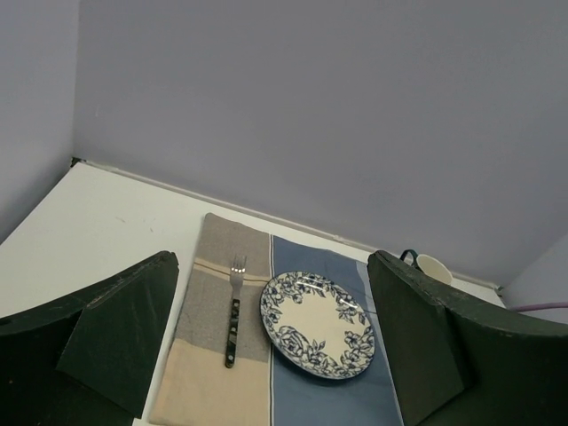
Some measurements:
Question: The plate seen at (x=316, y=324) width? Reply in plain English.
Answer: 21.0 centimetres or so.

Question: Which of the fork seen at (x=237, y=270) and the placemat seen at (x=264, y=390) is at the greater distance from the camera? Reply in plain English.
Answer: The fork is farther.

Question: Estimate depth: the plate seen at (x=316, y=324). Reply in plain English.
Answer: That's 59.7 centimetres.

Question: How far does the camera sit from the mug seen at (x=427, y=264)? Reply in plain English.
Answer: Its depth is about 71.1 centimetres.

